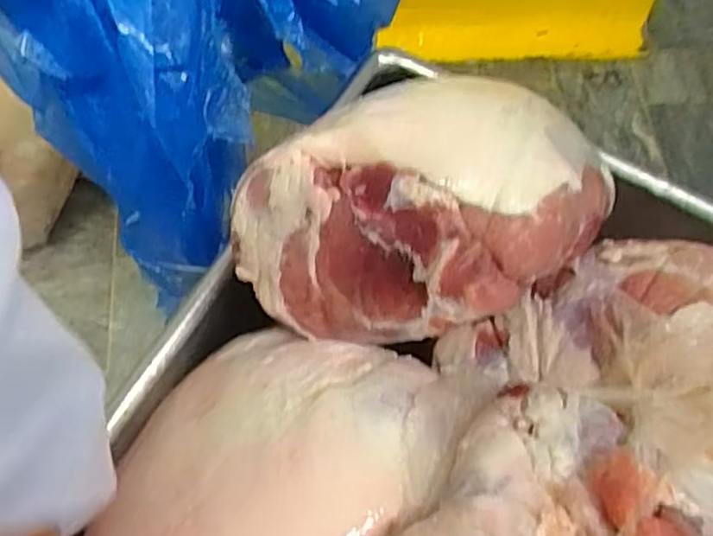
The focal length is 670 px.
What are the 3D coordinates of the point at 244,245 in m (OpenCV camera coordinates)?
(-0.088, -0.017, 0.531)

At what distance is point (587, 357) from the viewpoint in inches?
22.17

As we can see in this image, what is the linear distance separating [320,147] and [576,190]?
0.188 m

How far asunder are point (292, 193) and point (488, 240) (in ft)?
0.499

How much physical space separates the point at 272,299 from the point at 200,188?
322 mm

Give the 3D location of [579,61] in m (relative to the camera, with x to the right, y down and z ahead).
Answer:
(0.531, -0.490, 1.604)

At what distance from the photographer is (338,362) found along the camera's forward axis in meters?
0.538

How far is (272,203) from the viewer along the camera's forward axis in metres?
0.513

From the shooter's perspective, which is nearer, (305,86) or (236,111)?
(236,111)

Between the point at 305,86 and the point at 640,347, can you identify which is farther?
the point at 305,86

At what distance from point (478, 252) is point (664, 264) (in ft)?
0.665

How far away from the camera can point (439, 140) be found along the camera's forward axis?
0.473m

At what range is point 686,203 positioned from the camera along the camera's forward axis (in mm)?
701

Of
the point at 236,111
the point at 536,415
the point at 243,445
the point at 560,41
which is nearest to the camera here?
the point at 536,415

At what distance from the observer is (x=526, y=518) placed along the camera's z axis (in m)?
0.401

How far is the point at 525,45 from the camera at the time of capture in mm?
1654

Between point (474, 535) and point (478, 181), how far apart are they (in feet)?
0.740

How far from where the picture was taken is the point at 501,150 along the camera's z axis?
0.462 metres

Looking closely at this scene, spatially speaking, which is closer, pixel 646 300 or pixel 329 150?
pixel 329 150

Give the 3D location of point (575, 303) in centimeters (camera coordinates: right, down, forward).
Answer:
(18.6, 3.0, 57.2)

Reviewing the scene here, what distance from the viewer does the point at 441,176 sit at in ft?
1.534

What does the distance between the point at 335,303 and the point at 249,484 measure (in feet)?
0.476

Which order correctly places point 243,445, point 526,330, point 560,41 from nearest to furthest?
1. point 243,445
2. point 526,330
3. point 560,41
